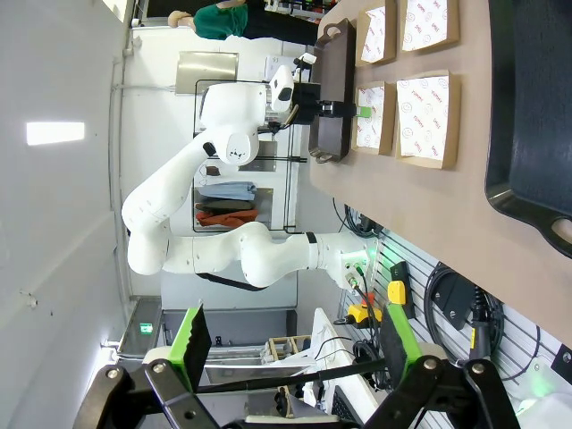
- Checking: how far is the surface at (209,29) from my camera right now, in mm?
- 2467 millimetres.
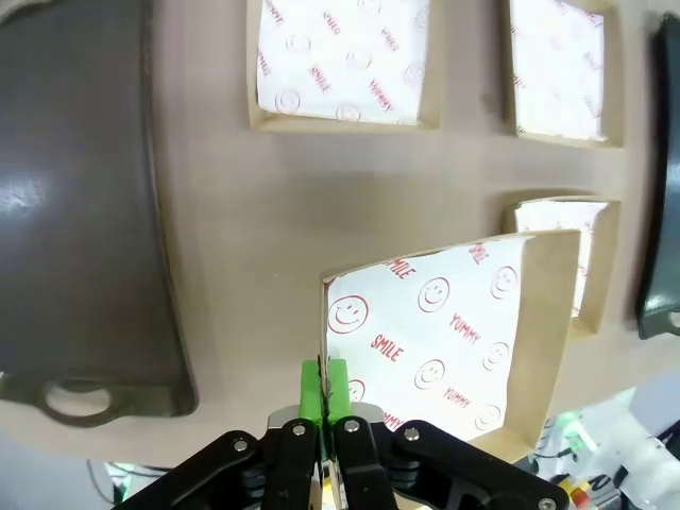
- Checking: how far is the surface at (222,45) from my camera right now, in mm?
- 245 millimetres.
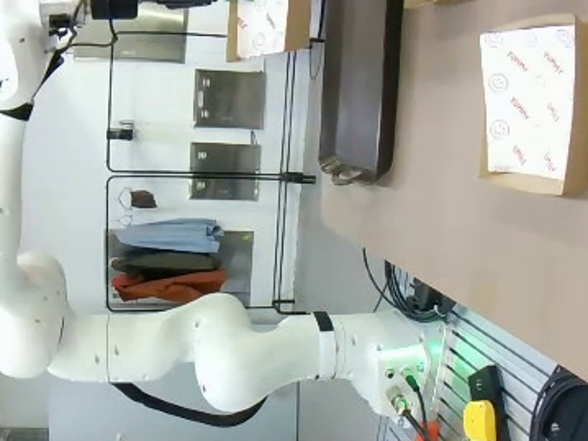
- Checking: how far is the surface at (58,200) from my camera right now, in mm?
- 4093 millimetres.
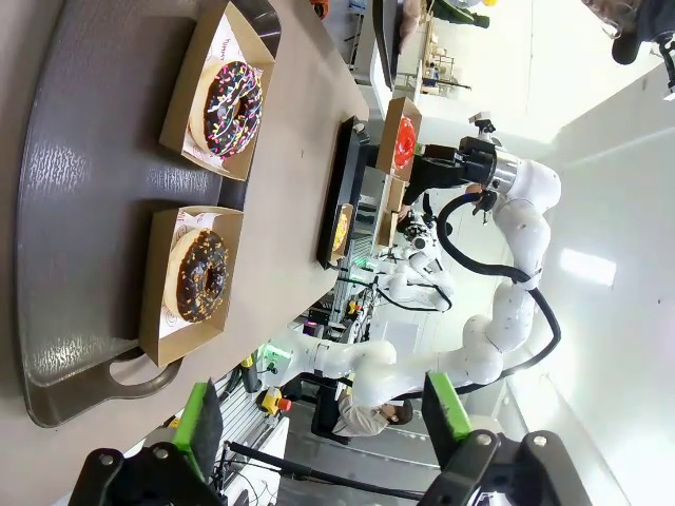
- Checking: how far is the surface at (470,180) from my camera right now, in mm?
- 739 millimetres.
